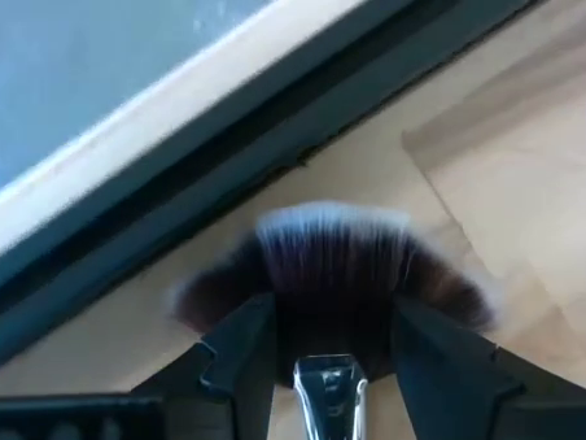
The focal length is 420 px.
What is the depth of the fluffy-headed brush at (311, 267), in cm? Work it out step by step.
Physical size ≈ 3.9 cm
Edges: (283, 209), (353, 354)
Size in the image = √((353 − 283)² + (354 − 209)²) = 161 px
Depth = focal length × physical size ÷ size in the image = 420 × 3.9 ÷ 161 = 10.2 cm
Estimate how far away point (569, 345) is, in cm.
10.0
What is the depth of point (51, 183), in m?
0.09
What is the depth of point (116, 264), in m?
0.10
